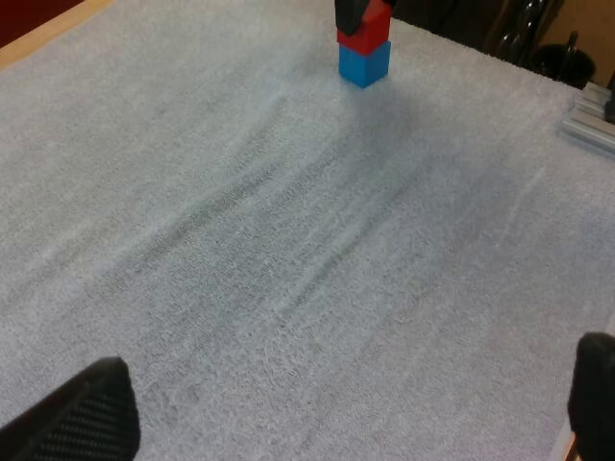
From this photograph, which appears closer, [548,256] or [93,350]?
[93,350]

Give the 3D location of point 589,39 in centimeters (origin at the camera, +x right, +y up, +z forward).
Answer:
(62.8, 46.9, 137.3)

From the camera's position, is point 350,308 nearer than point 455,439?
No

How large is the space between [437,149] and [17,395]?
1.363 ft

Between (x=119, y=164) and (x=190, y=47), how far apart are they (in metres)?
0.196

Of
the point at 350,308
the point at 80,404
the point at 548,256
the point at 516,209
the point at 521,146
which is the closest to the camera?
the point at 80,404

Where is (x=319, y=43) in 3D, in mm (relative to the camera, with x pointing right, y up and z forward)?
(0, 230, 683)

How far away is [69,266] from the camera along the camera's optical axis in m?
0.486

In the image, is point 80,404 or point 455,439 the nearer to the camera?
point 80,404

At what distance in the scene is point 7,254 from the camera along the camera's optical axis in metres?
0.493

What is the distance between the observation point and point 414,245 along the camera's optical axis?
50.1 centimetres

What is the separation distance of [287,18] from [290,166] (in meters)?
0.253

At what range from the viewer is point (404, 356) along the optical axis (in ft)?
1.431

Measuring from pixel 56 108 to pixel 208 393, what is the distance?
0.367 m

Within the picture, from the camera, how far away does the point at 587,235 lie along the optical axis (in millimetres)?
508

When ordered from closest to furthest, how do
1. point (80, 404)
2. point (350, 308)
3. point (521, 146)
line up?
point (80, 404) < point (350, 308) < point (521, 146)

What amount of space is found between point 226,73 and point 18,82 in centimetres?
22.3

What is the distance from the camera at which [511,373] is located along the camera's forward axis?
0.428 meters

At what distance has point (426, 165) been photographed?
0.561 meters

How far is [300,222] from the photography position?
517mm

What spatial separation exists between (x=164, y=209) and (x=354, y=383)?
233 millimetres

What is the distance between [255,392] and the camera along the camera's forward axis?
419 millimetres

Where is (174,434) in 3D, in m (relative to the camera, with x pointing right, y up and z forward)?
(-0.099, -0.131, 0.400)
